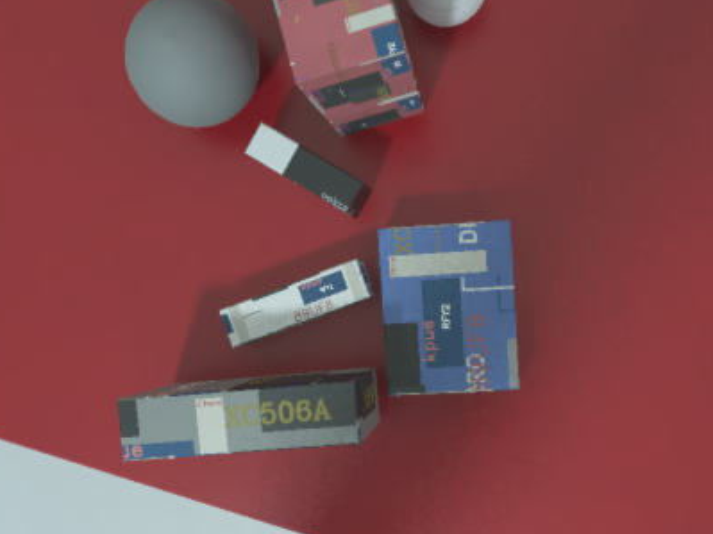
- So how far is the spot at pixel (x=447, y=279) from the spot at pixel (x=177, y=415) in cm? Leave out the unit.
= 14.9
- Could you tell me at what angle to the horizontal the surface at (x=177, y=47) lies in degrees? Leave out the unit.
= 10
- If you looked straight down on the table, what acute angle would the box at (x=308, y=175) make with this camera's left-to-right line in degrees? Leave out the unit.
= 31
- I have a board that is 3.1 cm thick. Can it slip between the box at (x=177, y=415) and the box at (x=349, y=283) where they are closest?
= no
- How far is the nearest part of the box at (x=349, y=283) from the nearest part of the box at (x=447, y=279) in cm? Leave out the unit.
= 0.7
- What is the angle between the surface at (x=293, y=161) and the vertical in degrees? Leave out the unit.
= 90
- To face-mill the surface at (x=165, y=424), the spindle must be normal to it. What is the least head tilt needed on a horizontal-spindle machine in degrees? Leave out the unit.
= 90
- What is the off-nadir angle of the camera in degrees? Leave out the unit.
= 9
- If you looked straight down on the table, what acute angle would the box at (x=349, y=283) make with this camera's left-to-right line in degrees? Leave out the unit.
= 20
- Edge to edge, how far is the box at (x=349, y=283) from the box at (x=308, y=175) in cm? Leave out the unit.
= 2.3
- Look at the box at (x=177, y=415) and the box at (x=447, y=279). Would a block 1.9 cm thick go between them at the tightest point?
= no
